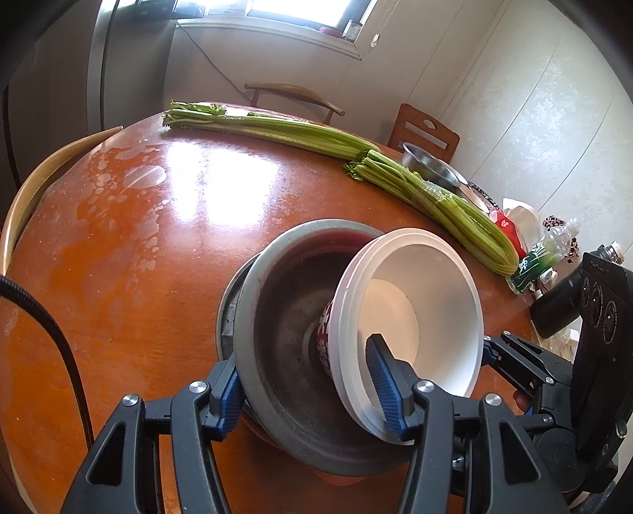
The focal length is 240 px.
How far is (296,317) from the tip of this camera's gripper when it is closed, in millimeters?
16

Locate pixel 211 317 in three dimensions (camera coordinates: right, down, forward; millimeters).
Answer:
(-81, 32, 178)

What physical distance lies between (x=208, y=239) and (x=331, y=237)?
0.457 ft

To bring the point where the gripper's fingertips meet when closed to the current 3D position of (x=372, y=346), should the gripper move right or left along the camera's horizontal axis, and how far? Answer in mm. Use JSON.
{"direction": "right", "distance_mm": 28}

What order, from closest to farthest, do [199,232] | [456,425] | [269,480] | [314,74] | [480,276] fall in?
1. [456,425]
2. [269,480]
3. [199,232]
4. [480,276]
5. [314,74]

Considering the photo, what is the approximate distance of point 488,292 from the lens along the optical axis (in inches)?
14.06

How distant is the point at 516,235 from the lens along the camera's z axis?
16.47 inches

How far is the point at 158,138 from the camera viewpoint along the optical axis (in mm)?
294

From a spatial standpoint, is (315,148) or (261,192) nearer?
(261,192)

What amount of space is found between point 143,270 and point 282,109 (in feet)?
3.878

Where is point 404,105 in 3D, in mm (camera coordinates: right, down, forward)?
(429, -817, 889)

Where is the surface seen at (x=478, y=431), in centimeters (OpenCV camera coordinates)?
(6.0, 5.7, 6.0)

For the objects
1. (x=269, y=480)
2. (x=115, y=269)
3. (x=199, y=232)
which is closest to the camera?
(x=269, y=480)

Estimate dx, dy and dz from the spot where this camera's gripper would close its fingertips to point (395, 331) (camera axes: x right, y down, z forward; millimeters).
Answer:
(53, 2, 21)

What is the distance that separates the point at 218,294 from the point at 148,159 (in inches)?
9.87

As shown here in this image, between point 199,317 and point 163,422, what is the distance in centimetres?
12.0

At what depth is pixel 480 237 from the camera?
37.1 centimetres

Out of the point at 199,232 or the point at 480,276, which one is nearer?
the point at 199,232

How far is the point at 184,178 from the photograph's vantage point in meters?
0.258

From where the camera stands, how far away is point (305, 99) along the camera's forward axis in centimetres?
94.0

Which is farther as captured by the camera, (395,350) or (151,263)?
(151,263)

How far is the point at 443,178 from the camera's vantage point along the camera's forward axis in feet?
1.422

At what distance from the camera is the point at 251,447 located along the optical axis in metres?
0.131

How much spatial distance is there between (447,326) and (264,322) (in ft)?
0.384

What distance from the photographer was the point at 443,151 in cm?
106.2

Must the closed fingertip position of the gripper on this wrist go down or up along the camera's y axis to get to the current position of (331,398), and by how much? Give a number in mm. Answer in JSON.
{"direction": "down", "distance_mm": 33}

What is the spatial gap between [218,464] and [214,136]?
1.453 feet
